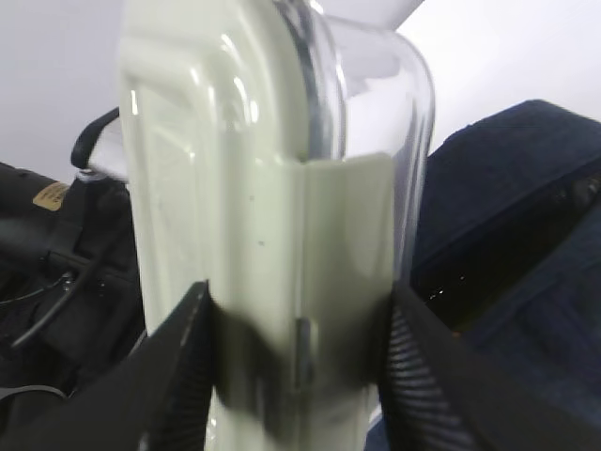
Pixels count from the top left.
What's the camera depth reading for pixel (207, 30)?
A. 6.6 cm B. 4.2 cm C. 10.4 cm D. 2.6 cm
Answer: C. 10.4 cm
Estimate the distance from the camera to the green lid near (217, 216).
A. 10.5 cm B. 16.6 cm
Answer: A. 10.5 cm
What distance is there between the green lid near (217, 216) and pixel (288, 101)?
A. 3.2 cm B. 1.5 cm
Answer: A. 3.2 cm
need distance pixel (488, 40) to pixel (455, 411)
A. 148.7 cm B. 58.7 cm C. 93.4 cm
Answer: B. 58.7 cm
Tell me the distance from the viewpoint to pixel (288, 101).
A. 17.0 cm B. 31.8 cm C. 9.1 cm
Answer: C. 9.1 cm
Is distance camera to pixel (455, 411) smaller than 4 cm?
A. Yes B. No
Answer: B. No
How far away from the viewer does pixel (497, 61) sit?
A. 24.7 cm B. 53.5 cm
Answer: B. 53.5 cm
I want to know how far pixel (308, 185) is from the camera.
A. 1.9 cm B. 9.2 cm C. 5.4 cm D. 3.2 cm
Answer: B. 9.2 cm
